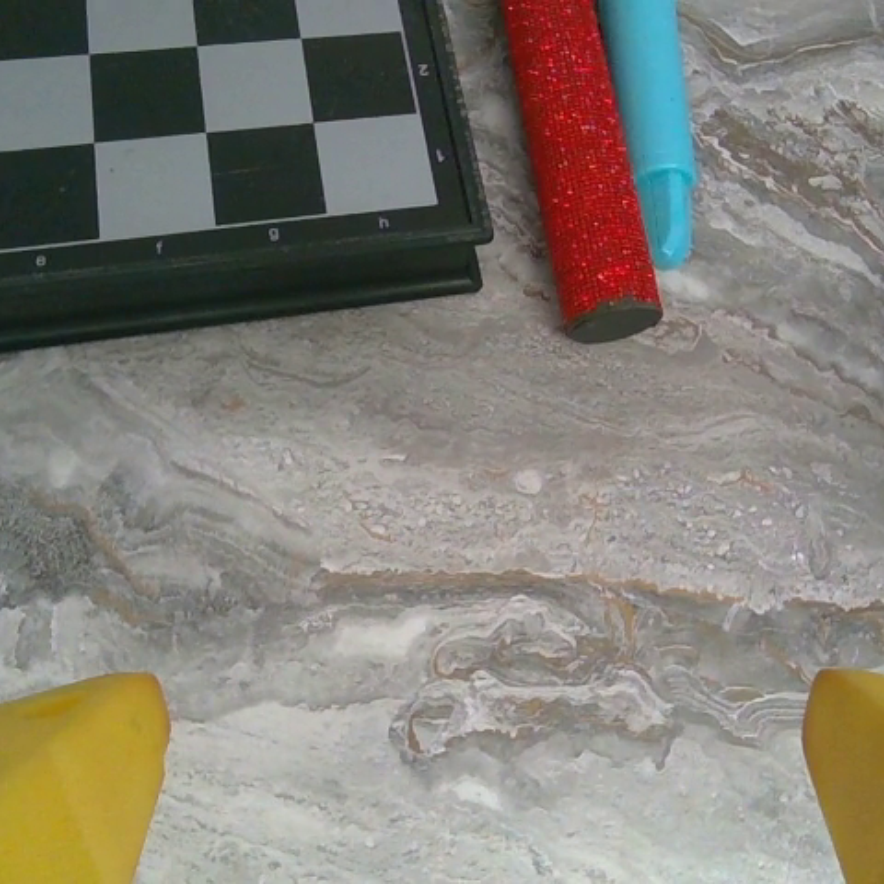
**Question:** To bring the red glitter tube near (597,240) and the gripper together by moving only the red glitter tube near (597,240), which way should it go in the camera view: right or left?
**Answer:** Left

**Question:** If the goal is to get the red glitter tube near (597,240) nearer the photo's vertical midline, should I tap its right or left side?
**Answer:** Right

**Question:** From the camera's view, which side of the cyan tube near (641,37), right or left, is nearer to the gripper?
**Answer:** Left

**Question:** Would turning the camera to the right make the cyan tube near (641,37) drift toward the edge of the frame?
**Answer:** No

